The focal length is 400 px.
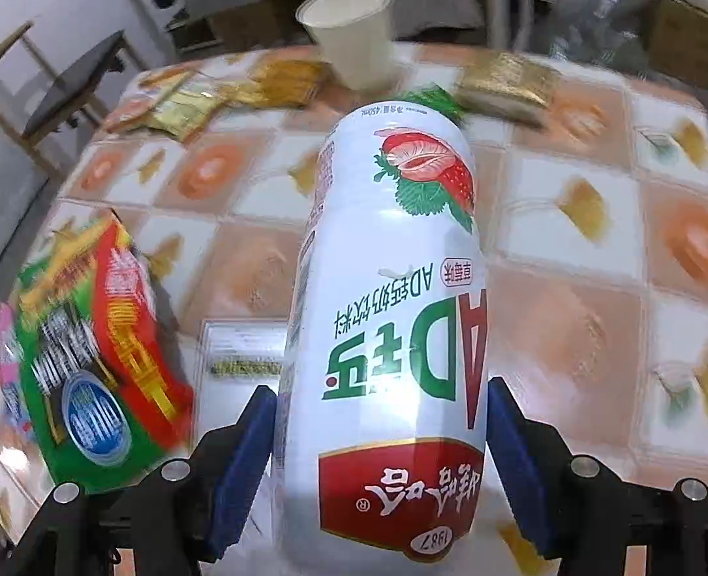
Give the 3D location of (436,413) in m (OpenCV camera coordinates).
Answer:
(0.019, 0.028, 0.086)

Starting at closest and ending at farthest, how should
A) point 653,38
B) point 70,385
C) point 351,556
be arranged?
point 351,556
point 70,385
point 653,38

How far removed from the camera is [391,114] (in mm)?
137

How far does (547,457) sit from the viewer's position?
0.075 meters

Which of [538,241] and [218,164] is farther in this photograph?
[218,164]

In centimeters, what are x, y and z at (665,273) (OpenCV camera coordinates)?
(19.4, -0.9, 19.5)

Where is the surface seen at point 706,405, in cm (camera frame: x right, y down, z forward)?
(20.3, 6.9, 15.6)

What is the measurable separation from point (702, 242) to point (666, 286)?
0.183 ft

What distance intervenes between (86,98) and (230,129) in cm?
91.2

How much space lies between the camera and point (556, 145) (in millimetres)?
259

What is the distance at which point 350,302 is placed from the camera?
98 mm

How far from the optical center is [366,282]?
9.9 cm

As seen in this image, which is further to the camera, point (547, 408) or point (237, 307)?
point (237, 307)

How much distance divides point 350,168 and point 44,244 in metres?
0.457

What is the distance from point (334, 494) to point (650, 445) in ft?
0.595

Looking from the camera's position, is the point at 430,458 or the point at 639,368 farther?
the point at 639,368

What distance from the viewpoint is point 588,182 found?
0.782 feet

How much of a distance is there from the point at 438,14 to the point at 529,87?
117.0cm

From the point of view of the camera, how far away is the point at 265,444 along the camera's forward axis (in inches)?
3.98

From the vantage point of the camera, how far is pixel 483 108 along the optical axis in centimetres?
28.4

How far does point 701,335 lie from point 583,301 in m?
0.086

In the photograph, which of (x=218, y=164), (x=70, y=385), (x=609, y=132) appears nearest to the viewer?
(x=70, y=385)

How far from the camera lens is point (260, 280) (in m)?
0.267
